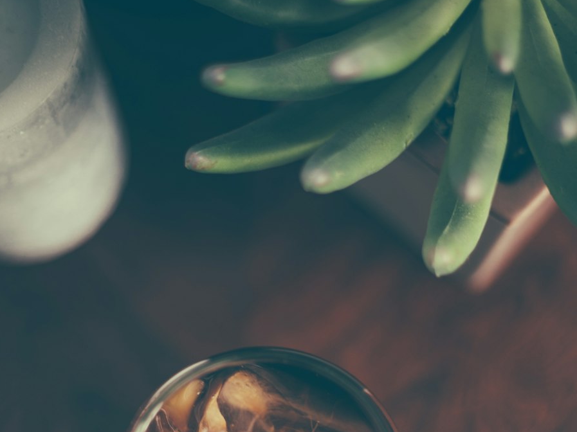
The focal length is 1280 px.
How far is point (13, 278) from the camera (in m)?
0.403
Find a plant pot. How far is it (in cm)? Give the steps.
Location: (418, 193)
Edges: (366, 178), (532, 234)
Span in pixels = √((532 - 366)² + (234 - 178)²) = 175 px
Physical span ≈ 5.1 cm
Depth = focal length × physical span / span in pixels = 1280 × 5.1 / 175 = 37.3 cm
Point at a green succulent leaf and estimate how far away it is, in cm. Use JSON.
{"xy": [356, 45], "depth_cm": 30.0}
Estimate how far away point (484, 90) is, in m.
0.315
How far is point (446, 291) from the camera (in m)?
0.401
